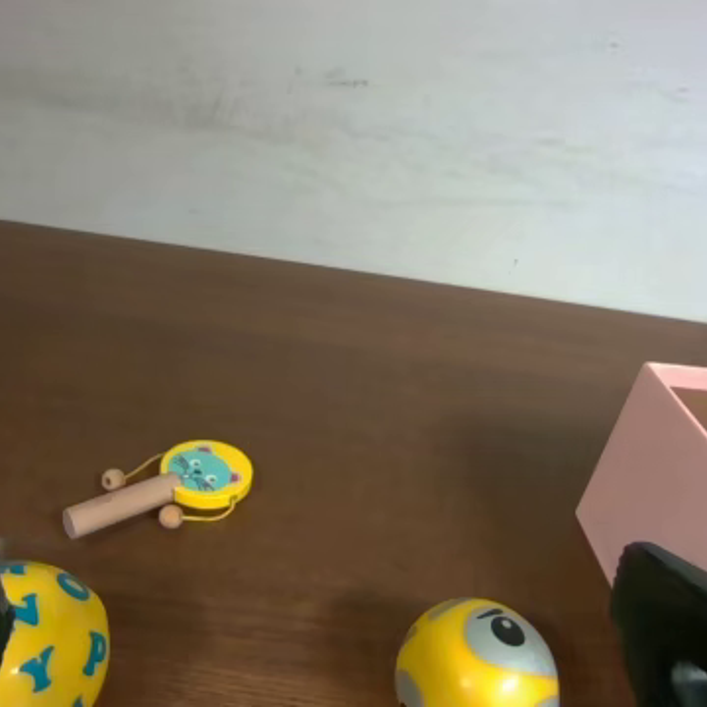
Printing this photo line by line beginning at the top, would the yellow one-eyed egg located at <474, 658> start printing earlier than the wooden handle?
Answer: No.
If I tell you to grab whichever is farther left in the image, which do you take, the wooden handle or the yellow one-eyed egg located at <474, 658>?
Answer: The wooden handle.
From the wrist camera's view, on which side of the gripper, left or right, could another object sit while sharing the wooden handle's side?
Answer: Left.
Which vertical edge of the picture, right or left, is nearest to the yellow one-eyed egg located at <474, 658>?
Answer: Right.
